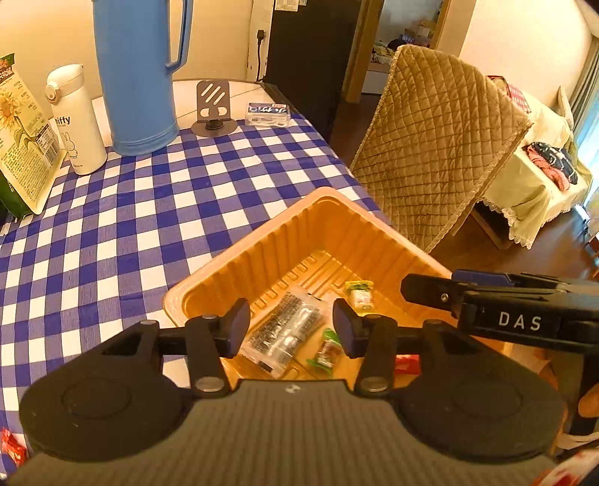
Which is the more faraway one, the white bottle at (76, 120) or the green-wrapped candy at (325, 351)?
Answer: The white bottle.
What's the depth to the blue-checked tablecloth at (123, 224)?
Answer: 31.6cm.
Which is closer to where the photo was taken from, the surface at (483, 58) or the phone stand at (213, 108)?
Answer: The phone stand at (213, 108).
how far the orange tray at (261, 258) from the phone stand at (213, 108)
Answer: 32.0cm.
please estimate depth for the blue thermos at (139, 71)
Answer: 32.2cm.
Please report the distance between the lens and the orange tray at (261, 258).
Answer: 26.0cm.
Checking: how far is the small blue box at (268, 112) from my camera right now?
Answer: 49.3cm.
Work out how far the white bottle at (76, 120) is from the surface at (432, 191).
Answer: 82.6cm.
